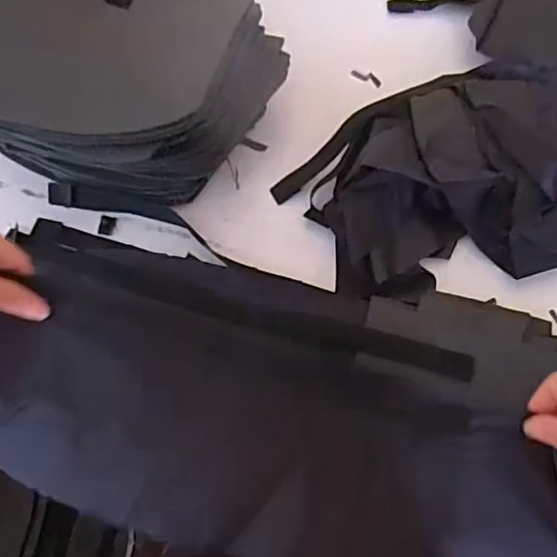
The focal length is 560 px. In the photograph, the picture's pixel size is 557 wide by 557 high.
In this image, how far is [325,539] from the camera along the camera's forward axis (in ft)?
1.296

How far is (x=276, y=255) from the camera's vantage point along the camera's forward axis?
0.543 metres

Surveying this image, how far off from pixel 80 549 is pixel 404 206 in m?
0.692

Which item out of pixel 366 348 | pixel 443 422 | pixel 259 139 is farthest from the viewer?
pixel 259 139

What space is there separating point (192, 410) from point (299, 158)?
0.287 m

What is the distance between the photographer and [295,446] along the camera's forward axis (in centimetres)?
41.8

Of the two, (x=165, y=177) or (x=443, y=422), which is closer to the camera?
(x=443, y=422)

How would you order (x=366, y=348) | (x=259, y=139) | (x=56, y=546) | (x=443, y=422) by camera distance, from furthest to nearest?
(x=56, y=546) → (x=259, y=139) → (x=366, y=348) → (x=443, y=422)

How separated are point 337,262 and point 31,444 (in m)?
0.305

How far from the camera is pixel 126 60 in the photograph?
0.552 meters

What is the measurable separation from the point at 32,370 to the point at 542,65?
1.778ft

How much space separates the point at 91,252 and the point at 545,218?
1.373 ft

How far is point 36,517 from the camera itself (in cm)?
82.1

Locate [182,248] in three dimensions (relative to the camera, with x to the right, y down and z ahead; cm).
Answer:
(-9.0, -2.3, 55.2)

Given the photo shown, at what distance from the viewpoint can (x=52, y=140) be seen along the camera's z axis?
51.7 cm

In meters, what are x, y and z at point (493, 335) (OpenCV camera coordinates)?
(0.189, 0.053, 0.478)

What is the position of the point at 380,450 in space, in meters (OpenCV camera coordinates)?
(0.078, 0.132, 0.403)

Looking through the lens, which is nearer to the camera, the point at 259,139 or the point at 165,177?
the point at 165,177

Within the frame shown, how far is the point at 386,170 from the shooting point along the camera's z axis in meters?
0.512

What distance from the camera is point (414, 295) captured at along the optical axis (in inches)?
19.81

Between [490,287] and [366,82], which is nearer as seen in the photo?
[490,287]

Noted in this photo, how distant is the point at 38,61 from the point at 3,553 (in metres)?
0.679

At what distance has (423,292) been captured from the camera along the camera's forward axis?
0.505 m
